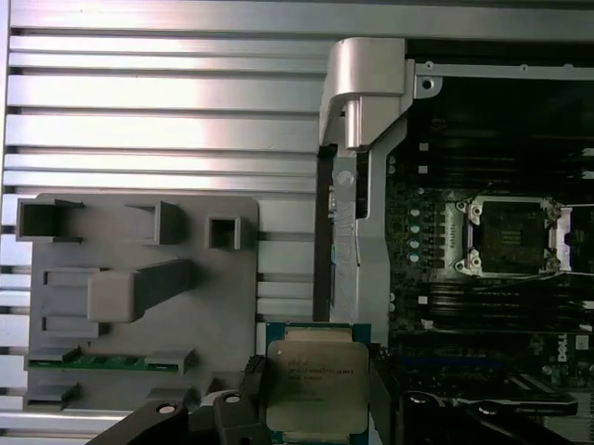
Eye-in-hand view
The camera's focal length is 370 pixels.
Q1. When you look at this photo, can you tell me which of the two, point column 159, row 353 or point column 325, row 368, is positioned farther away from the camera that took it?
A1. point column 159, row 353

Q2. distance camera point column 447, row 250
Report lengths in cm. Round it.
A2. 34

Q3. Could you estimate how far point column 57, row 148 is from the camera in cm? Round it.
A3. 36

Q4. Is point column 99, row 145 in excess of 20 centimetres from the lens? Answer yes or no.
A4. yes

Q5. What's the depth to point column 136, row 373 in cm? Round it.
A5. 33

Q6. depth from camera for point column 266, row 224
Report lengths in cm. Round it.
A6. 36

